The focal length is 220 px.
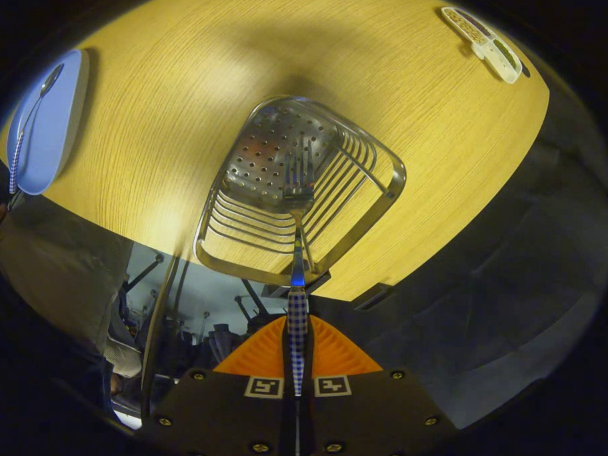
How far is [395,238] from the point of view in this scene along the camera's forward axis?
0.913 feet

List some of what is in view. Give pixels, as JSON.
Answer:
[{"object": "blue plate", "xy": [52, 121]}, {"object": "small white clip", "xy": [479, 53]}, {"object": "wire holder", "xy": [253, 167]}]

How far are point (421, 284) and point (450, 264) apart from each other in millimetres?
137

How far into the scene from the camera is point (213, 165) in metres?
0.17

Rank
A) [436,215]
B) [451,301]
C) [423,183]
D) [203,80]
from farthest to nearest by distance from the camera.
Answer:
[451,301], [436,215], [423,183], [203,80]

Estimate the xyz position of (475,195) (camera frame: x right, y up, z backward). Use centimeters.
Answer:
(25.2, 5.8, -24.6)

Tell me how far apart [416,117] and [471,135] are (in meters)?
0.09

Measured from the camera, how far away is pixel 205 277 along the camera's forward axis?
1215 millimetres

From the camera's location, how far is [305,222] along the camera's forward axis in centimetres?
23.8

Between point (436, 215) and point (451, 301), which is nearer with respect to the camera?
point (436, 215)

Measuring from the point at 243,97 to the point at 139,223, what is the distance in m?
0.18

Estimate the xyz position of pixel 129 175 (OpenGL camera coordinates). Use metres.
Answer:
(-0.164, 0.058, -0.152)

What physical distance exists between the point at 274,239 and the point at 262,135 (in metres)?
0.13

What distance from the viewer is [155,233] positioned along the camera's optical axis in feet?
0.67

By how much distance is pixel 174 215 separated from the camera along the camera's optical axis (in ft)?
0.64

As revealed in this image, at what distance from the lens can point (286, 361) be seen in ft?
0.27

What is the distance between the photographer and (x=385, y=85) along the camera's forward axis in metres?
0.14

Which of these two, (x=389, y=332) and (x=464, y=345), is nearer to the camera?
(x=464, y=345)
